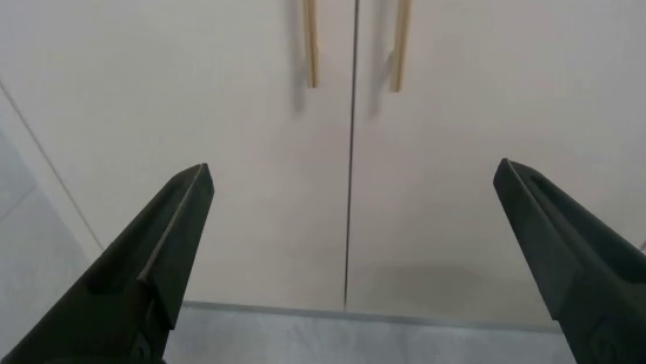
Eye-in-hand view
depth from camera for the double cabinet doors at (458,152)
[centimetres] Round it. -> 44 centimetres
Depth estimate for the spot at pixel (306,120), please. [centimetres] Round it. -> 42 centimetres
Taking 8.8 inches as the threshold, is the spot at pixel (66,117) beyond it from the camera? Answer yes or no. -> yes
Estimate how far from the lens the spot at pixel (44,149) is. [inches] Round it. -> 19 inches
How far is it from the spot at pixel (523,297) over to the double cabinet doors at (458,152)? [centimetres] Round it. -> 34 centimetres
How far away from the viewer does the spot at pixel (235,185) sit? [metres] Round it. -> 0.50 metres
